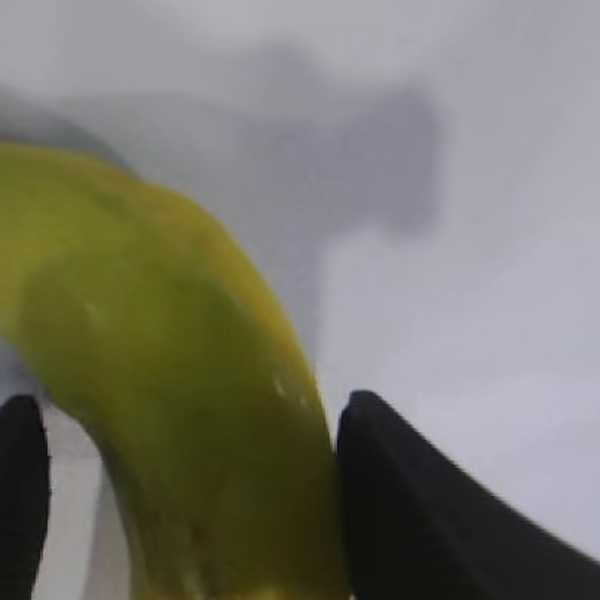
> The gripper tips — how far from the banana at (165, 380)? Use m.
About 0.030 metres from the banana at (165, 380).
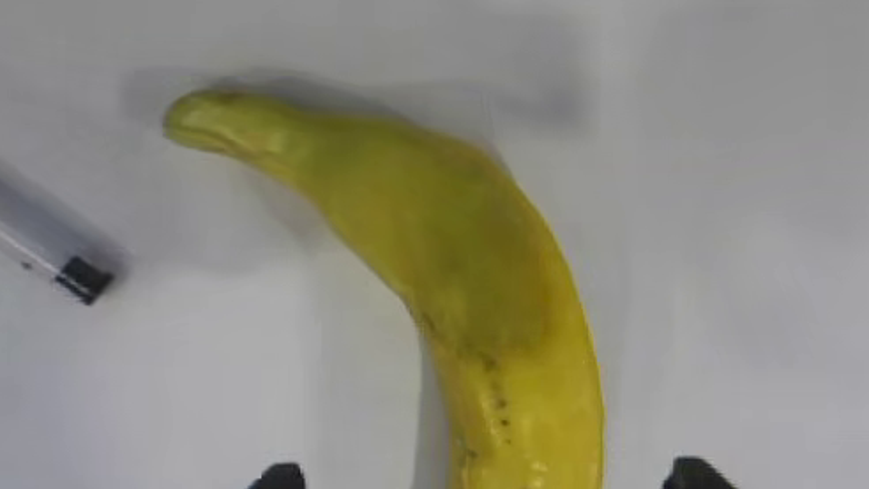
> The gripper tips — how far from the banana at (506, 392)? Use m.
About 0.048 metres from the banana at (506, 392).
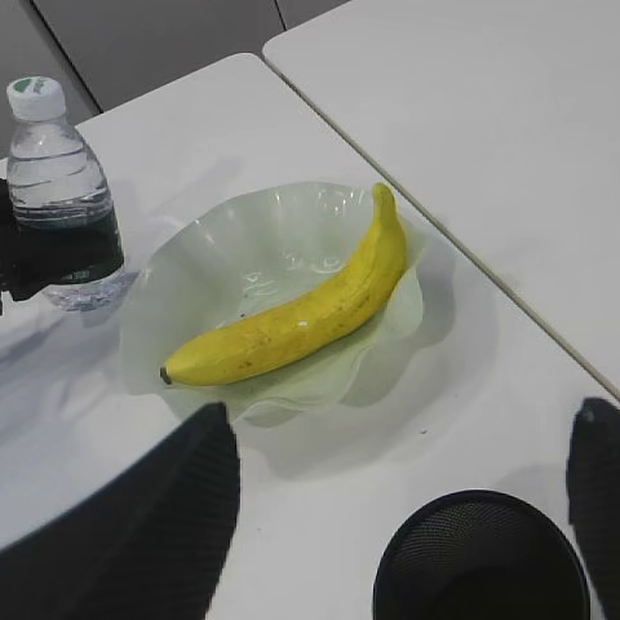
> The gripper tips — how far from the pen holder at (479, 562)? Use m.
About 0.237 metres from the pen holder at (479, 562).
